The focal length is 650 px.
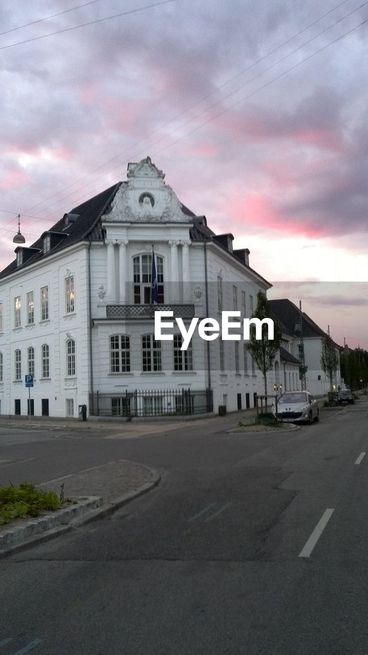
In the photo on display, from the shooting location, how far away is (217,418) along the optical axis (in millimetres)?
36712

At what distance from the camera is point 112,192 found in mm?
43980

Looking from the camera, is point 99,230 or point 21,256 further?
point 21,256

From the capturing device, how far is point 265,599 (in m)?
5.59

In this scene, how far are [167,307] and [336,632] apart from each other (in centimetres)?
3363

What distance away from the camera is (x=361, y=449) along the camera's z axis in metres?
17.6

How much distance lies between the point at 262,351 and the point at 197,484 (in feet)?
63.1

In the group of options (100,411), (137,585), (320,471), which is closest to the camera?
(137,585)

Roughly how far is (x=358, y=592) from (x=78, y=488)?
22.8 feet

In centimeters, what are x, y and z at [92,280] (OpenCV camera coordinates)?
(-534, -278, 3832)

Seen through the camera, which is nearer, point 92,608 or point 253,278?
point 92,608

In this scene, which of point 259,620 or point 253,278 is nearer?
point 259,620

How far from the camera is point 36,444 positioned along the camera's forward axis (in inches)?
927

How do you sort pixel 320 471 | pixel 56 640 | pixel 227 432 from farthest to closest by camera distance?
pixel 227 432 → pixel 320 471 → pixel 56 640

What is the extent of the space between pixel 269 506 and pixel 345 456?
673 cm

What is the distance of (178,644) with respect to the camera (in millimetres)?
4664

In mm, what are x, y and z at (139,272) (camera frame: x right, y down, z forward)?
(-2623, -3282, 38967)

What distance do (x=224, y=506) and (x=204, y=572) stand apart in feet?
11.3

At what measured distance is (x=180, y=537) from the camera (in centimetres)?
809

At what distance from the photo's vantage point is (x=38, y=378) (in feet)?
146

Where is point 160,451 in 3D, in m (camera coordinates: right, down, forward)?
(-0.70, 3.62, 19.16)

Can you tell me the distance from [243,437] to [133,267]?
59.0ft

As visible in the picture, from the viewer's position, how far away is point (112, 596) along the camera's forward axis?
5.85 meters
